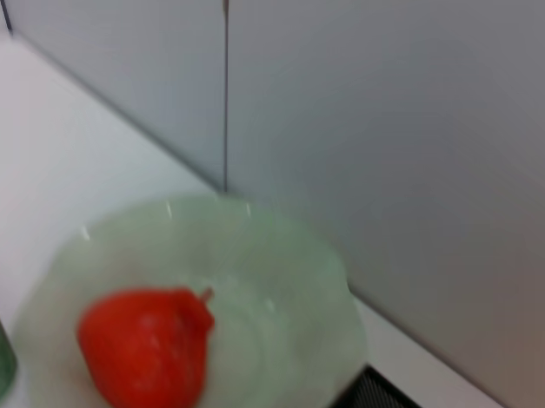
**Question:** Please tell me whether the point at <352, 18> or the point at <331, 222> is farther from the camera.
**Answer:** the point at <331, 222>

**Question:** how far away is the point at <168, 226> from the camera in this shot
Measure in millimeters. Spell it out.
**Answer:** four hundred twelve millimetres

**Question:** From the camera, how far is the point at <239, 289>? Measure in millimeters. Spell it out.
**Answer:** four hundred twenty-eight millimetres

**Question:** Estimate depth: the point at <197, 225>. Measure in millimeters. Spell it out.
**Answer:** four hundred twenty millimetres

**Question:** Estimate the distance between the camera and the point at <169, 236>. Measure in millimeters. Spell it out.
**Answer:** four hundred thirteen millimetres

